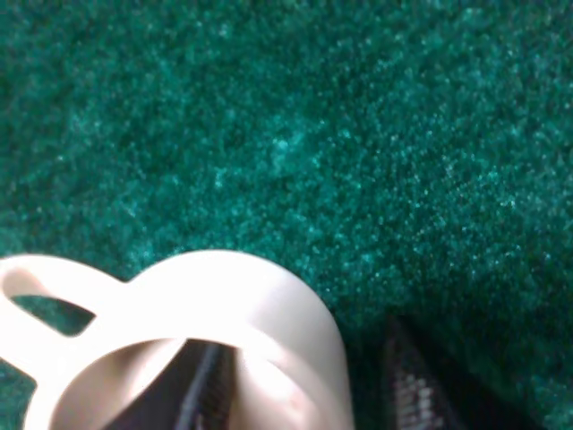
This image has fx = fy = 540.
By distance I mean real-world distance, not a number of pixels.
Input: How much distance lies between pixel (146, 261) and pixel (354, 36), point to point? Roughly is fine.
Output: ~7 centimeters
Input: How much distance lies between pixel (390, 179) and pixel (482, 55), point to point? Roughly is fine.
Output: ~3 centimeters
Input: How much distance lies between pixel (454, 299) and pixel (260, 87), point to point? Roughly is fine.
Output: ~6 centimeters
